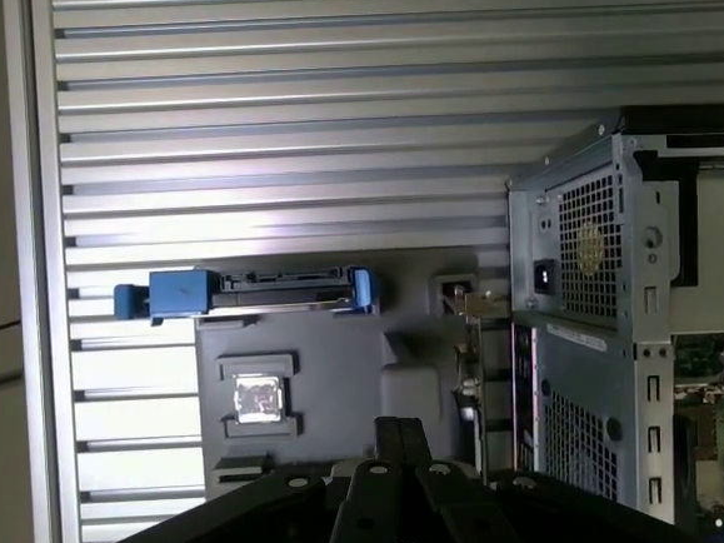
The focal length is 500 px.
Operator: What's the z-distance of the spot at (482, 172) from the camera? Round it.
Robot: 38 cm
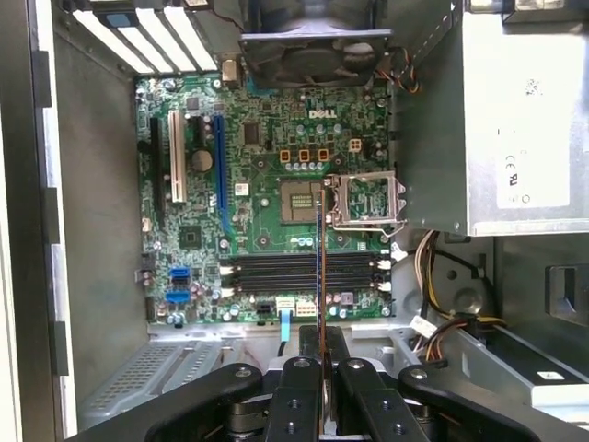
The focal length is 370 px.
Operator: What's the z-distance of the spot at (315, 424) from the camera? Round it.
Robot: 8 cm
